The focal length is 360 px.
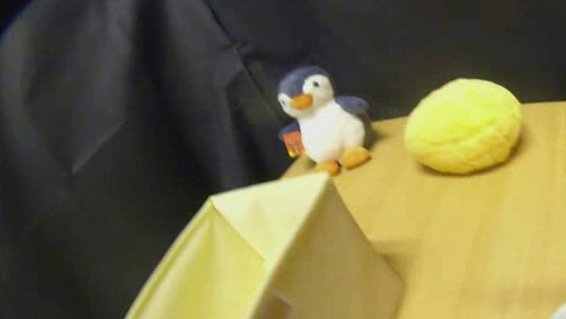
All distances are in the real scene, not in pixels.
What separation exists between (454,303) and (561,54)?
0.552 m

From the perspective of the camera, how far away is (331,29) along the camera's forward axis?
0.839 meters

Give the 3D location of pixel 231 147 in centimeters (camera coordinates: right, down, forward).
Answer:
(-16.3, -4.6, 112.4)

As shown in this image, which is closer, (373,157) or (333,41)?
(373,157)

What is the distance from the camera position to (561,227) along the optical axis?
11.18 inches

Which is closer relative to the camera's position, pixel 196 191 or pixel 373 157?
pixel 373 157

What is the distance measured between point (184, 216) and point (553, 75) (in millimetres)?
1014

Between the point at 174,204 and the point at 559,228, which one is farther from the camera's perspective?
the point at 174,204

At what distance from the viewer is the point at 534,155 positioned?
40.5cm

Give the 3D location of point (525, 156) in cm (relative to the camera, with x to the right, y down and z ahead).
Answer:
(32.3, -1.9, 41.4)

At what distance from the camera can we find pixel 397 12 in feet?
2.280

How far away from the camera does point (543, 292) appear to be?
0.237 meters

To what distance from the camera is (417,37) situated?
0.701m

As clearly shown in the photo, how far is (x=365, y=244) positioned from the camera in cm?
30.6

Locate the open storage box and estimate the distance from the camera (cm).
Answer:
(255,317), 20.8 cm

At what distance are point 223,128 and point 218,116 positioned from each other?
0.047m

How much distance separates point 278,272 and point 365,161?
450 millimetres

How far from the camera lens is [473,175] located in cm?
44.4
